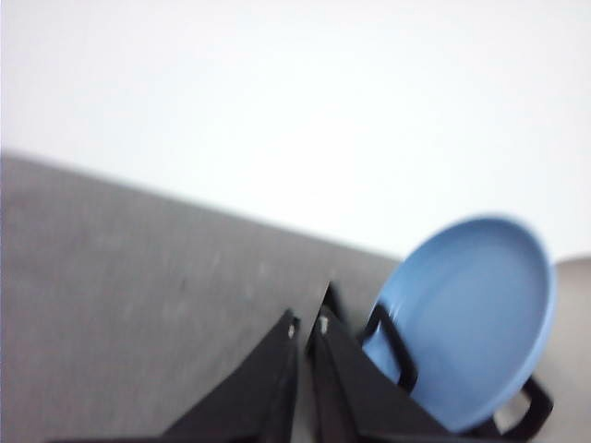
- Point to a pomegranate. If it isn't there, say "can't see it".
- can't see it
- Can you tell how far point (232,157) is from the camera? A rough figure will do. Spell it out.
- seven hundred twenty-two millimetres
- Distance of point (295,386) from the lens? A rough figure will do. Spell it out.
- one hundred ten millimetres
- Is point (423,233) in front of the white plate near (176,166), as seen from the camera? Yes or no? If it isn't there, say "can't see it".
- can't see it
- Check whether the camera can see a blue plate. Yes or no?
- yes
